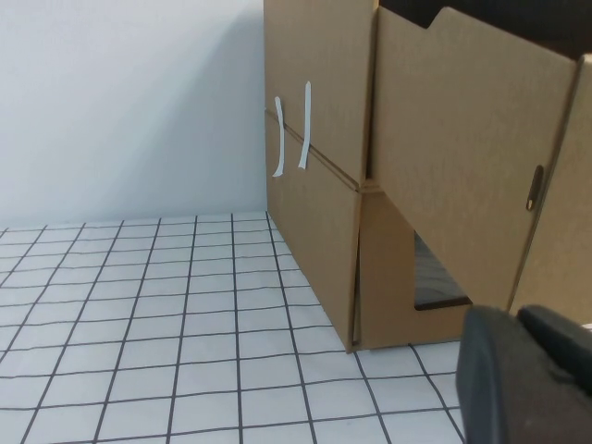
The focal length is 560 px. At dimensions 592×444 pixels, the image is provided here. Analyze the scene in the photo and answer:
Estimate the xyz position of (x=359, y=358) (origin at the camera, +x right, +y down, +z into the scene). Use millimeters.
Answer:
(46, 99, 426)

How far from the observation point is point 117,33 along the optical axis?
2.049 ft

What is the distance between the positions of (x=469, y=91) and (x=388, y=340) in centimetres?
23.7

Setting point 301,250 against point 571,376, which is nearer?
point 571,376

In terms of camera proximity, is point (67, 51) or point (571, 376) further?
point (67, 51)

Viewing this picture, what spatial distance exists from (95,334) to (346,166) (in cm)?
25.3

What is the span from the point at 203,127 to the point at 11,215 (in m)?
0.262

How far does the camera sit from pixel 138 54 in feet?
2.085

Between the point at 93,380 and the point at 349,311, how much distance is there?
7.61 inches

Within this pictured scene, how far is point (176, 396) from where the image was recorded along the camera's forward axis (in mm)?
392

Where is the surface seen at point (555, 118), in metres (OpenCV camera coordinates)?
(0.091, -0.038, 0.200)

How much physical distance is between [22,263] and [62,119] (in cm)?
17.1

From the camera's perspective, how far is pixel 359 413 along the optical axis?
1.209 ft

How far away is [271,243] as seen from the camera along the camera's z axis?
2.100 feet

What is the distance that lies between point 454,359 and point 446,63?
0.794ft

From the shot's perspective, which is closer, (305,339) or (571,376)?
(571,376)

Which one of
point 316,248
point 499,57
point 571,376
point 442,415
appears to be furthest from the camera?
point 316,248

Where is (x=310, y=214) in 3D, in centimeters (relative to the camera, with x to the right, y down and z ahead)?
(1.1, -1.2, 50.9)

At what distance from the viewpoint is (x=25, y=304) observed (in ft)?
1.732

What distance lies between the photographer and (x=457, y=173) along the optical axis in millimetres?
266

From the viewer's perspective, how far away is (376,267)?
410 mm

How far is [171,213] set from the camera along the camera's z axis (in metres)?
0.720

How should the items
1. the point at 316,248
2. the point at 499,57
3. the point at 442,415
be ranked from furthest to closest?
1. the point at 316,248
2. the point at 442,415
3. the point at 499,57
